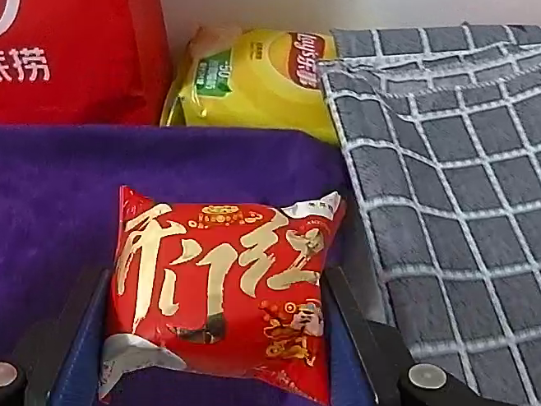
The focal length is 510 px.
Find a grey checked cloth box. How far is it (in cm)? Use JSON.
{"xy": [455, 126], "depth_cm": 33.2}
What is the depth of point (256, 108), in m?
0.362
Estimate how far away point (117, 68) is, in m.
0.330
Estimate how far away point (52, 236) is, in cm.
33.1
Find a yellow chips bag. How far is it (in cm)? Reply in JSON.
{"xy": [254, 78], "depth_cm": 37.3}
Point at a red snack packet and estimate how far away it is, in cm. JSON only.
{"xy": [213, 289], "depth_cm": 9.7}
